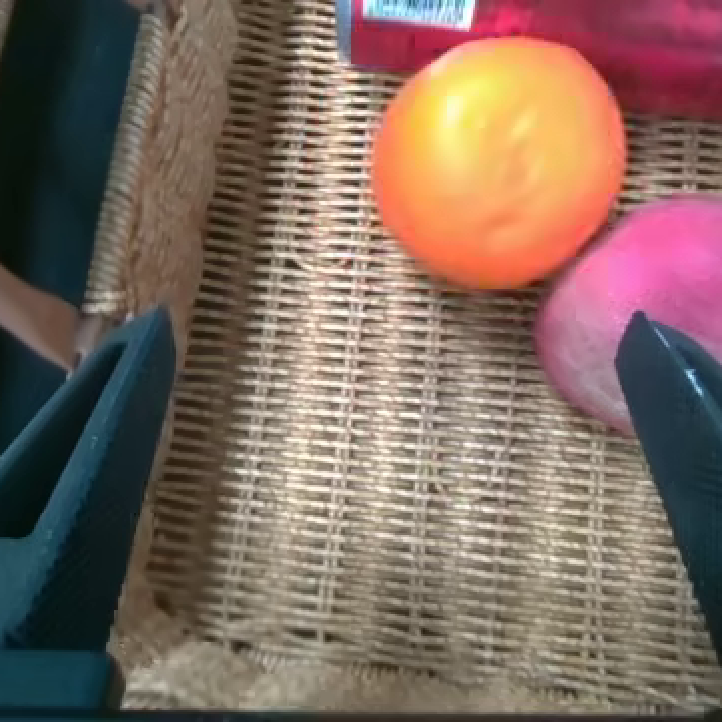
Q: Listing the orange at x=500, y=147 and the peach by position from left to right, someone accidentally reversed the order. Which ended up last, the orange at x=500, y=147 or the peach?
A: The orange.
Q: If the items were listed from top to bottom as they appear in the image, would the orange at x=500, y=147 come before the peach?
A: Yes.
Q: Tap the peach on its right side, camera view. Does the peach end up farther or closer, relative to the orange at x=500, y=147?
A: Closer.
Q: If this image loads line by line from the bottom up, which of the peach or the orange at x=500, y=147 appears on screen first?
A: The peach.
